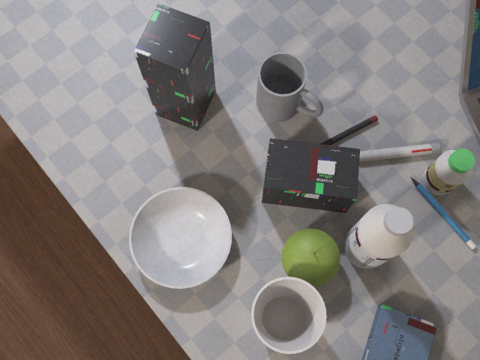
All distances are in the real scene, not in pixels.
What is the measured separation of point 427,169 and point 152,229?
1.295ft

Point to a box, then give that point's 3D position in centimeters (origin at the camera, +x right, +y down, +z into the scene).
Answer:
[310, 175], at (9.2, -0.5, 74.5)

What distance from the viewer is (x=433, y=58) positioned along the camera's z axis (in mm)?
881

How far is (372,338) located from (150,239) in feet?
1.058

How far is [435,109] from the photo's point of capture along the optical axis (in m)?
0.858

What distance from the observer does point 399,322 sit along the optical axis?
74.6 cm

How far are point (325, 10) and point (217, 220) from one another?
1.238ft

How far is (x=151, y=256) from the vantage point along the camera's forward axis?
0.785 m

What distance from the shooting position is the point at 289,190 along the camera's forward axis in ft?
2.426

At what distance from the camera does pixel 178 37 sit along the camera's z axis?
67.3cm

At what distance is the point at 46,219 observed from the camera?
1.514m

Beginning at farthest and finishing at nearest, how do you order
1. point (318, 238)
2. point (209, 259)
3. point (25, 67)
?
point (25, 67), point (209, 259), point (318, 238)

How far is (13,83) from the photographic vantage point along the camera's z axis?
0.867 m

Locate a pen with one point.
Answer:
(350,130)

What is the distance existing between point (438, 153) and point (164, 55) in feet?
1.400

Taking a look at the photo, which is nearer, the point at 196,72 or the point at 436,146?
the point at 196,72

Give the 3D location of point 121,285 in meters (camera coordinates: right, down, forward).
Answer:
(-0.301, 0.269, 1.467)

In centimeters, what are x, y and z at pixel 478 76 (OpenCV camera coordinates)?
(34.5, -15.0, 83.3)

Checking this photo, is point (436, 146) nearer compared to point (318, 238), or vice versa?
point (318, 238)
